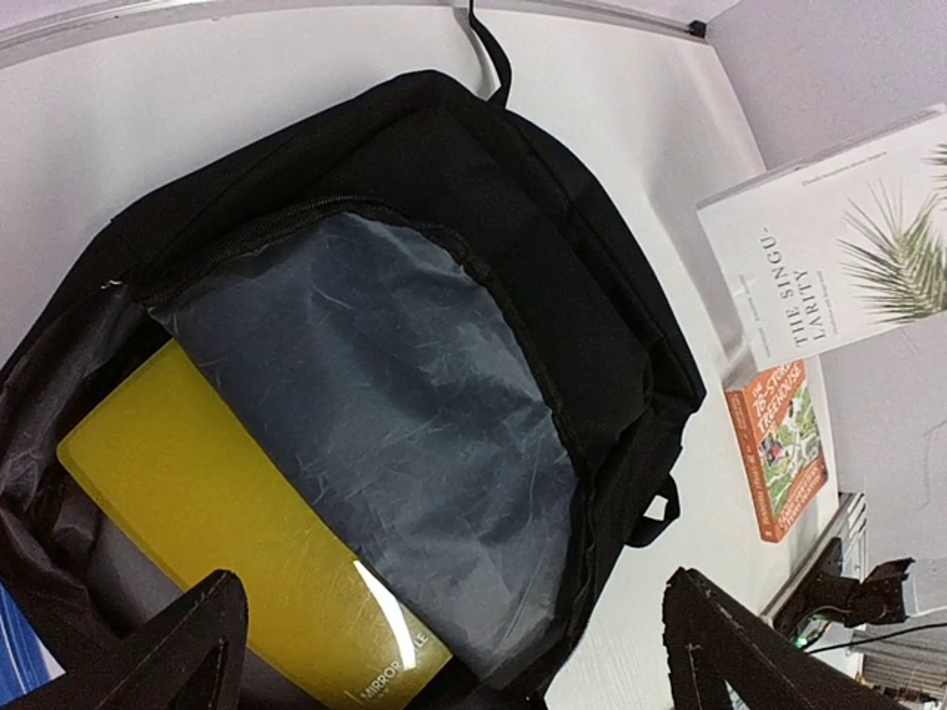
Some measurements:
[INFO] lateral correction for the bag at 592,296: 78 mm to the right
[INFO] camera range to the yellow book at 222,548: 215 mm
